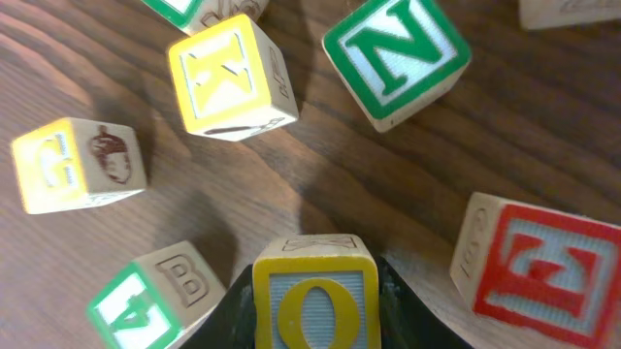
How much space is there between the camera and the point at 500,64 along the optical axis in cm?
10.3

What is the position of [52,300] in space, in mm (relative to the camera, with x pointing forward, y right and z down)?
(155, -127, 63)

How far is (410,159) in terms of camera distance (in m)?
0.11

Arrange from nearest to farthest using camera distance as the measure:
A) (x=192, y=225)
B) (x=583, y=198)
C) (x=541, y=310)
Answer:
(x=541, y=310)
(x=583, y=198)
(x=192, y=225)

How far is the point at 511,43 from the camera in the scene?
0.10 metres

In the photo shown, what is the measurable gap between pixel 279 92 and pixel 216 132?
0.081ft

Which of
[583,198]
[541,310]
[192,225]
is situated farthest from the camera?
[192,225]

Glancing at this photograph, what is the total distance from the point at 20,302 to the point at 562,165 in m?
0.25

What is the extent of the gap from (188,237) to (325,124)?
75 mm

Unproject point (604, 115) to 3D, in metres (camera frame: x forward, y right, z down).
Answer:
(0.096, 0.091, -0.018)

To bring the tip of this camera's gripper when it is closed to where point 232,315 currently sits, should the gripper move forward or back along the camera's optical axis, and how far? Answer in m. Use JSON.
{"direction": "back", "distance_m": 0.030}

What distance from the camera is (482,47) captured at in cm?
10.4

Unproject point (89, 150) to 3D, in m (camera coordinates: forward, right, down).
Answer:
(0.117, -0.081, -0.008)

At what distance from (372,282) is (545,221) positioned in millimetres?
44

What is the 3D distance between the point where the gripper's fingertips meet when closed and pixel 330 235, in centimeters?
2.1

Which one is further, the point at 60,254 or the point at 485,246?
the point at 60,254

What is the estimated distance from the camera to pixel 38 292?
6.20 inches

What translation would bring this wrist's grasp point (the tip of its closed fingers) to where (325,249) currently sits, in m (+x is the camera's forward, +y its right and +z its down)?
(-0.008, 0.005, -0.014)

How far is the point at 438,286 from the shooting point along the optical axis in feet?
0.36

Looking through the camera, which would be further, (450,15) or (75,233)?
(75,233)

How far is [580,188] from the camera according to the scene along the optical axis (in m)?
0.10

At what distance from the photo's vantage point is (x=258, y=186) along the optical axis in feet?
0.41

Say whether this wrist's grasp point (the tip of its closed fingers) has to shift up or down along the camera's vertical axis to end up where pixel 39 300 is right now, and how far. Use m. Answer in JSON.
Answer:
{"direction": "down", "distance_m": 0.029}

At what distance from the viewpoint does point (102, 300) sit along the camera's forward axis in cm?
11.0

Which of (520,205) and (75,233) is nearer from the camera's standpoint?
(520,205)

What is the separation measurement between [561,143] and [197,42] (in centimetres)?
11.9

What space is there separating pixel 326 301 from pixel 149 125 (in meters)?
0.11
